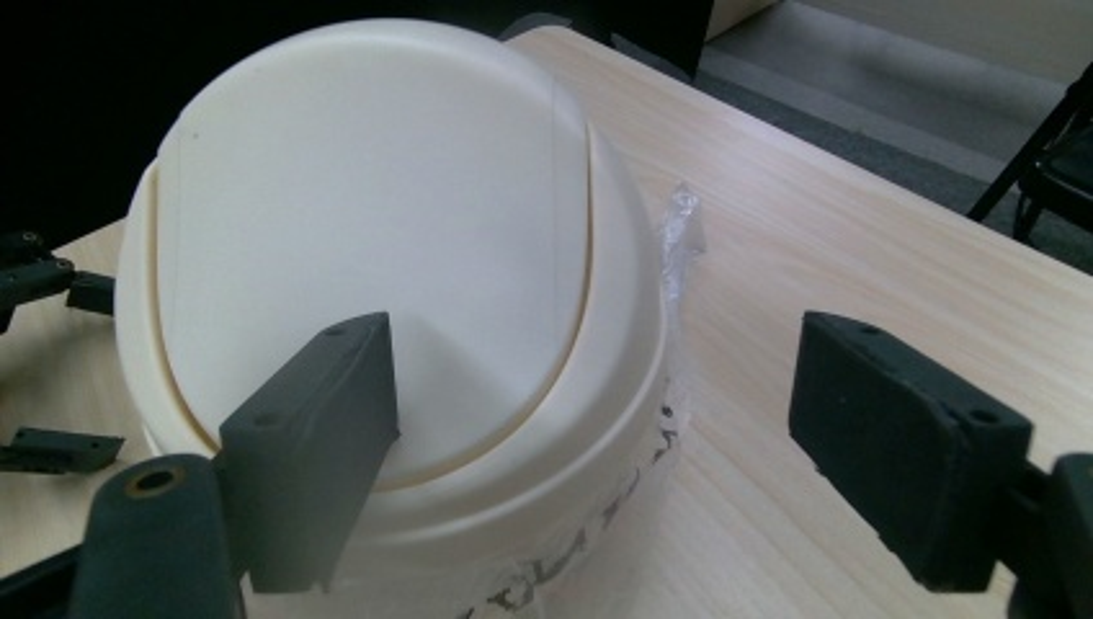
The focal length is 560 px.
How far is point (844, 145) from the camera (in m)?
1.491
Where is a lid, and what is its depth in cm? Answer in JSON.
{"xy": [375, 166], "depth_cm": 13.0}
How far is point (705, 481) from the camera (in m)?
0.254
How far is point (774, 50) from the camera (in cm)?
182.9
